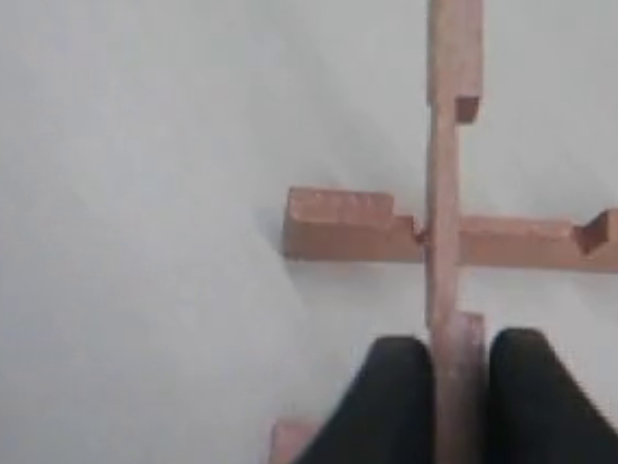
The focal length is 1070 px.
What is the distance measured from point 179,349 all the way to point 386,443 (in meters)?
0.12

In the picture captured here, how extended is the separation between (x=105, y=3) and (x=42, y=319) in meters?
0.07

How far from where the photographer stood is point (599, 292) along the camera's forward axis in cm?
21.6

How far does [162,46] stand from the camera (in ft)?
0.72

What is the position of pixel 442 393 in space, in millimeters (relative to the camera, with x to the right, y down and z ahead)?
(15, 18, 123)

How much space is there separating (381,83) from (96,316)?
73 millimetres

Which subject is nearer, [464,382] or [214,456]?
[464,382]

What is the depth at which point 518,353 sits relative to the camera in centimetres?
10.9

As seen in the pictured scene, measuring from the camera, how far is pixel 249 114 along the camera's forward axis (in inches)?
8.56

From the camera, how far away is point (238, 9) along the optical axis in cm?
22.3

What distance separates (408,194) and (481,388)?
0.10m

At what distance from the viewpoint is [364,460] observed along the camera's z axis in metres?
0.09

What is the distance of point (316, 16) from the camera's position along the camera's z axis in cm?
22.5

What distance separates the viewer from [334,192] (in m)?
0.19

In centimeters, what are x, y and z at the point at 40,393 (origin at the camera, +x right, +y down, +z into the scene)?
(-4.7, 2.8, 20.0)

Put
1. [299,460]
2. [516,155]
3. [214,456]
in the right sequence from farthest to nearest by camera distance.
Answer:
[516,155] → [214,456] → [299,460]

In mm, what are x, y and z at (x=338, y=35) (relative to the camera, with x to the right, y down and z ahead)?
(6, -41, 224)

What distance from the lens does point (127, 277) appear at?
0.679 feet

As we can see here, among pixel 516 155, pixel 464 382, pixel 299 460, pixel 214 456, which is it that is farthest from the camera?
pixel 516 155

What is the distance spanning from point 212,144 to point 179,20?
28 mm

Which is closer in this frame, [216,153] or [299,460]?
[299,460]

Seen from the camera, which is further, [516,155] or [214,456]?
[516,155]

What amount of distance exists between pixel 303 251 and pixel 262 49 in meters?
0.04
